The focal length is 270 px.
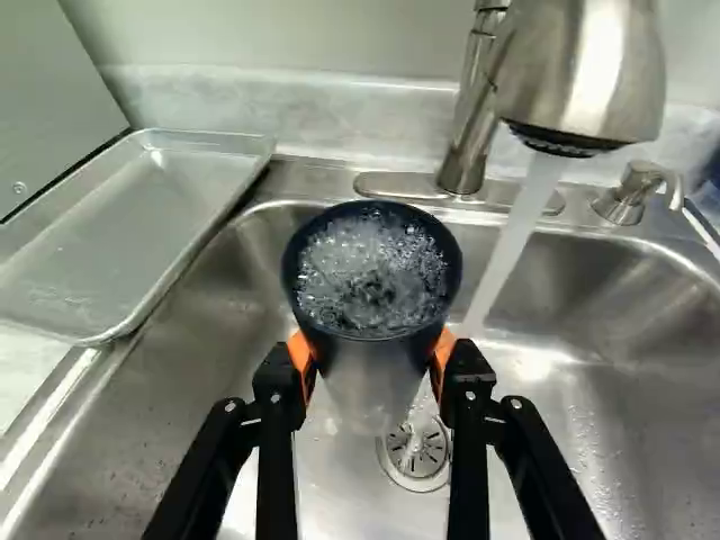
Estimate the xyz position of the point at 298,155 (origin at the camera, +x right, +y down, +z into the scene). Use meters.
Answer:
(-0.108, -0.188, 0.405)

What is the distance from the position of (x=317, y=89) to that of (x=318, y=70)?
28 millimetres

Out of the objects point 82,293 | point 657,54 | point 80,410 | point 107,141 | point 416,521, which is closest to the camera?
point 657,54

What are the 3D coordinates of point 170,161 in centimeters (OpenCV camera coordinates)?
(-30.0, -17.9, 40.0)

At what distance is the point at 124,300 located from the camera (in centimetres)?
23.5

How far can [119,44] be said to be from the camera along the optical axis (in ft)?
1.19

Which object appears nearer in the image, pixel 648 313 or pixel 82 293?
pixel 82 293

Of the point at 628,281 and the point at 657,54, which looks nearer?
the point at 657,54

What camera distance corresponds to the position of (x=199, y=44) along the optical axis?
35.2 centimetres

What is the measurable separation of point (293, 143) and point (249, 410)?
0.39 meters

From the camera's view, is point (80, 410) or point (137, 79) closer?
point (80, 410)

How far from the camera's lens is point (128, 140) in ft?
1.26

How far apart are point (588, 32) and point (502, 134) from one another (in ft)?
1.04

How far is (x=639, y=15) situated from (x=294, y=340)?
19.0 cm

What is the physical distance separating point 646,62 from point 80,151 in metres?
0.52

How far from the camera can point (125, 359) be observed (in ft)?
0.70

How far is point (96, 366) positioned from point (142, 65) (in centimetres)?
43.1

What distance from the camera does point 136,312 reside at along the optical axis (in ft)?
0.67

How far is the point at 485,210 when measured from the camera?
1.041 feet

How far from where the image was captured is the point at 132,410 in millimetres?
222

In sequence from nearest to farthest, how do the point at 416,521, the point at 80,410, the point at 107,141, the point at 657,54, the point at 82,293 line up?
the point at 657,54, the point at 80,410, the point at 82,293, the point at 416,521, the point at 107,141

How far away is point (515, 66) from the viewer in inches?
3.45

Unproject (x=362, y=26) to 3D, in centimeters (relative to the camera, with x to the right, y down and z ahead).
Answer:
(-0.9, -30.1, 31.3)
